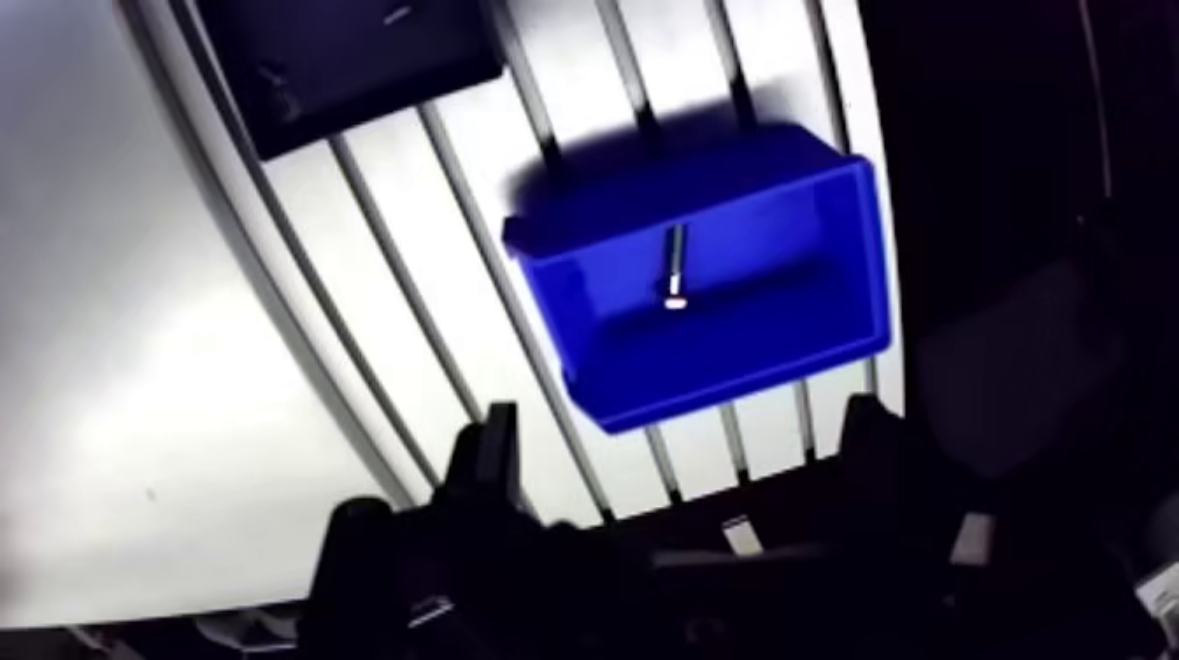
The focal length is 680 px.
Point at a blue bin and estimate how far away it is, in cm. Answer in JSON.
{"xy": [774, 360], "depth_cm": 32.3}
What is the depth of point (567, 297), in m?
0.349
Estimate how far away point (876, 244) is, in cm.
28.1
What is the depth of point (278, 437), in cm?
40.7
